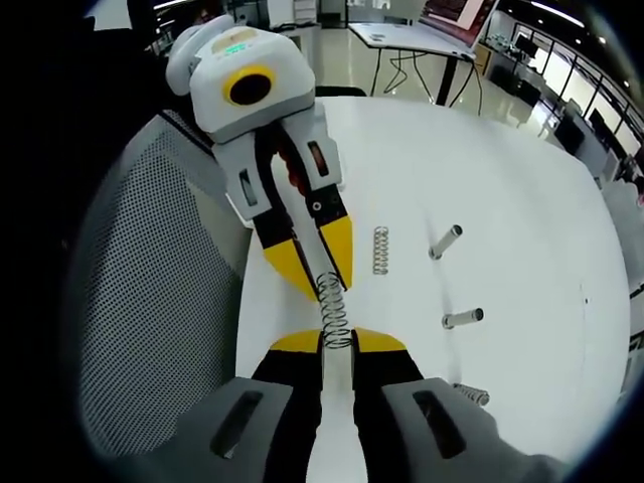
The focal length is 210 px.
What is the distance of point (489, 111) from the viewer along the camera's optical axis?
5.189 ft

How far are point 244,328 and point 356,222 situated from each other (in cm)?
17.6

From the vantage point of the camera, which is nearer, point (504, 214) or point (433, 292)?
point (433, 292)

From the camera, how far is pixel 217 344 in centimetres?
19.9

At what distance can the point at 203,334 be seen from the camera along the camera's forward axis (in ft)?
0.610

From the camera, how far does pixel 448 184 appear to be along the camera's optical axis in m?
0.274

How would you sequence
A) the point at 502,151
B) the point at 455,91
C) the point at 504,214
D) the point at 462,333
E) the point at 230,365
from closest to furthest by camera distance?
the point at 462,333 < the point at 230,365 < the point at 504,214 < the point at 502,151 < the point at 455,91

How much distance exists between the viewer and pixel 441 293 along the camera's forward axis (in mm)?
205

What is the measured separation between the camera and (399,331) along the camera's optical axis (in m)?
0.190

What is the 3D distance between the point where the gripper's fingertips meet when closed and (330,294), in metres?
0.028

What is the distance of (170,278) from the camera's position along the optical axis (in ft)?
0.533

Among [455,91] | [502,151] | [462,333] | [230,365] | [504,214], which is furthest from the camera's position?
[455,91]

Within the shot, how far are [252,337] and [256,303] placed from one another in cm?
3.8

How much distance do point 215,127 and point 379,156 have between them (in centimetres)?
25.5

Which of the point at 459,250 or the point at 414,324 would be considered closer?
the point at 414,324

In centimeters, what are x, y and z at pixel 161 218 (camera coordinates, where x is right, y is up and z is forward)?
(-16.3, 1.9, 15.9)

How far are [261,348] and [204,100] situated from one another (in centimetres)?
21.4

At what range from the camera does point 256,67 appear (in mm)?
71

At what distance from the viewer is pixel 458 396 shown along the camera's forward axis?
0.138ft

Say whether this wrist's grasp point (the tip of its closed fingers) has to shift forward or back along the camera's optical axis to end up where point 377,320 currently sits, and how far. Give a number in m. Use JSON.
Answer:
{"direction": "forward", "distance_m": 0.072}

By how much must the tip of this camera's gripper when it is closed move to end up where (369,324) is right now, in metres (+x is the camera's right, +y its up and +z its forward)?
(0.035, -0.024, 0.071)

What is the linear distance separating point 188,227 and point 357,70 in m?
2.733

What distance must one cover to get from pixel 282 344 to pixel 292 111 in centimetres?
13.7

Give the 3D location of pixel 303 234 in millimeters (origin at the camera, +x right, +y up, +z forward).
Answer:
(-31, 4, 248)

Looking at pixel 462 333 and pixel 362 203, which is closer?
pixel 462 333

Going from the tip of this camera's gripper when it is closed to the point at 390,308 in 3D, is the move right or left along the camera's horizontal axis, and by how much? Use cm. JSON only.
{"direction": "right", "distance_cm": 5.8}

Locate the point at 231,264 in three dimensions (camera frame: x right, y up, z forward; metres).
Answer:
(-0.122, -0.032, 0.244)
